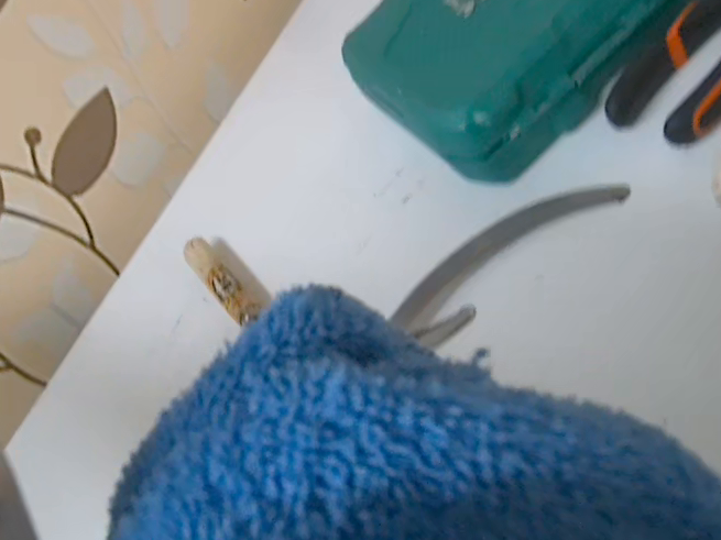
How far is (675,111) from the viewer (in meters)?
0.39

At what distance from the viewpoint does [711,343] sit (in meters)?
0.34

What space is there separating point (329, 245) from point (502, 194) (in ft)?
0.41

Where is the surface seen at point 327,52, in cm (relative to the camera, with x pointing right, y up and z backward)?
(-3.7, 19.0, -70.5)

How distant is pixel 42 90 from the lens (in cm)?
70.6

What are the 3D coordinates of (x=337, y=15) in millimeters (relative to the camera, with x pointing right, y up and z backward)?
(-29, 228, -728)

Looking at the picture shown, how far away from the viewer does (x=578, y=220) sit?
1.360 feet

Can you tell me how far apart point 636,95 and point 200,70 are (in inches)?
20.63

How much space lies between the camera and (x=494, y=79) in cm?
42.7

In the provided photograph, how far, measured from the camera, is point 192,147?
2.702 ft

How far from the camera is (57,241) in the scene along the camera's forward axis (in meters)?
0.74

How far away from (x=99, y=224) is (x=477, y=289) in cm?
48.8

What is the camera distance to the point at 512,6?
454mm

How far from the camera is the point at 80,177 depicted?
74.5 cm

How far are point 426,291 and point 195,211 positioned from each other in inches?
12.27

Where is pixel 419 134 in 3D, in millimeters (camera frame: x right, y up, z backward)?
(31, 76, -470)
